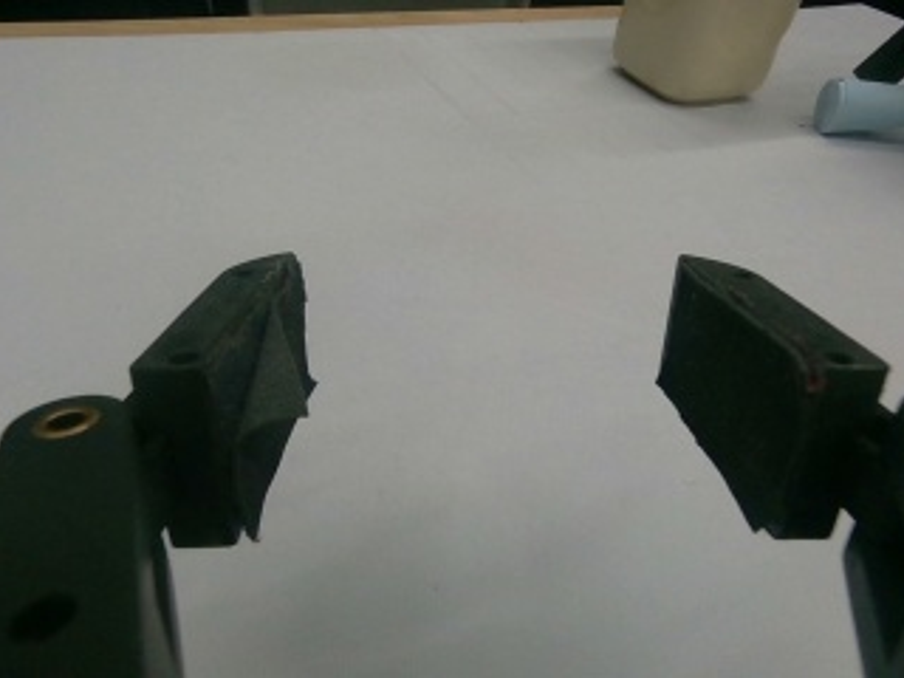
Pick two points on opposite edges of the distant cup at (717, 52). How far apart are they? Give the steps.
Actual size: about 9.5 cm
Edges: (614, 52), (775, 52)
Size in the image = 775 - 614 = 161 px
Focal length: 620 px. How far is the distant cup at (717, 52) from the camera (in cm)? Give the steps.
Distance from the camera = focal length * actual size / size in the image = 620 * 9.5 / 161 = 36.6 cm
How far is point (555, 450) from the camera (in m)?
0.17
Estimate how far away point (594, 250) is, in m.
0.25
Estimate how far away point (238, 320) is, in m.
0.09
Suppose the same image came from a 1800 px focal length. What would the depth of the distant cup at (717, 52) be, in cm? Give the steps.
Distance from the camera = focal length * actual size / size in the image = 1800 * 9.5 / 161 = 106.2 cm
